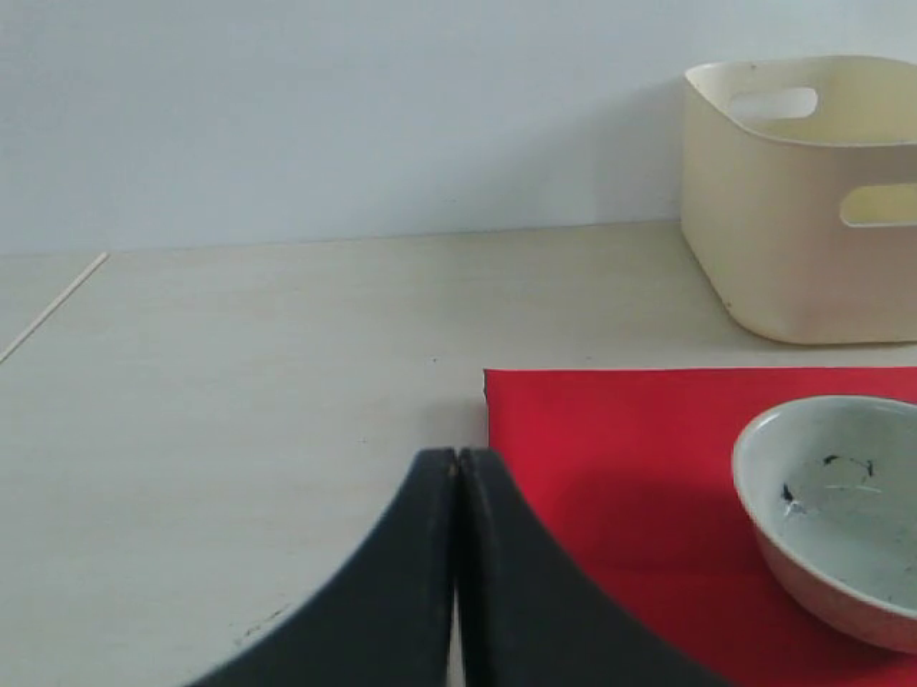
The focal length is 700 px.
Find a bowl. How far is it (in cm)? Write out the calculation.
Position in the image: (838, 501)
Opposite edges: (824, 395), (824, 621)
Size in the image = 621 - 395 = 226 px
True size ~ 10.3 cm
Depth = focal length * true size / size in the image = 700 * 10.3 / 226 = 31.9 cm
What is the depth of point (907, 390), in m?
0.436
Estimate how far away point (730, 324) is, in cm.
52.6
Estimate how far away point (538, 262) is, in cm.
63.7
